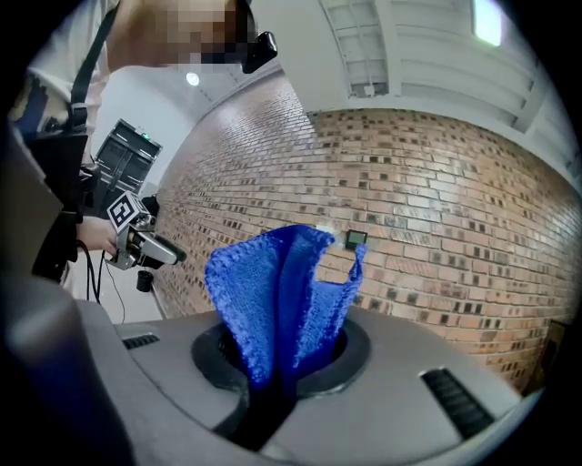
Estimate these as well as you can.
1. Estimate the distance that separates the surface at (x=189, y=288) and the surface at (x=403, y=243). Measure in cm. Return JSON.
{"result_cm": 153.5}
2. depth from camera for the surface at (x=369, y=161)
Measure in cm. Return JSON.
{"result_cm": 68.2}
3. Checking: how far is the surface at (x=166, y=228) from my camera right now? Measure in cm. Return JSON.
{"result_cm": 159.3}
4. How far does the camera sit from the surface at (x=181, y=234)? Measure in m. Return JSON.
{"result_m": 1.309}
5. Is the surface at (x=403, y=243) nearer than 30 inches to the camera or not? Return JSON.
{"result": true}
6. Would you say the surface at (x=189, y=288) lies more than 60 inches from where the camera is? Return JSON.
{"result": false}
